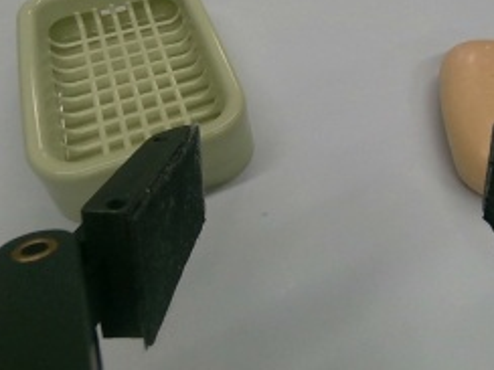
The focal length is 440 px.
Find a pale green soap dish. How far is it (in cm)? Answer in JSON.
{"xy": [128, 77], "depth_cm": 20.9}
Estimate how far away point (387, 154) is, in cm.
20.2
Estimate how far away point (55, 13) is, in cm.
22.0
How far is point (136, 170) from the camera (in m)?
0.080
